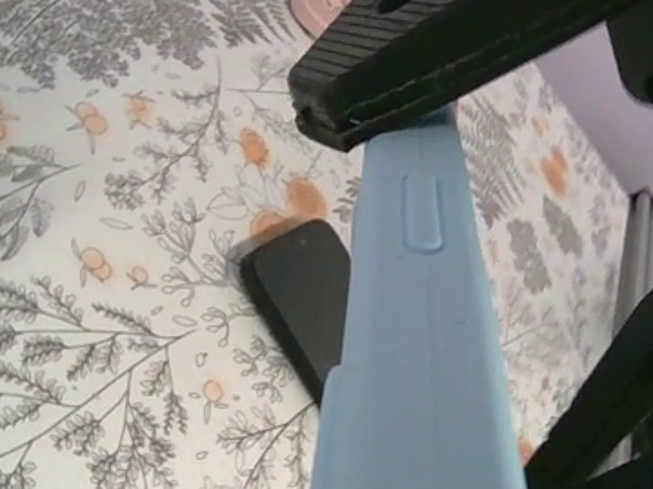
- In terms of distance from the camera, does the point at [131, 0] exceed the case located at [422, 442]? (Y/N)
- Y
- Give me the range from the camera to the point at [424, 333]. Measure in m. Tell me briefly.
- About 0.061 m.
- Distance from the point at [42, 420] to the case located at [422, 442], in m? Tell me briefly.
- Roughly 0.240 m.
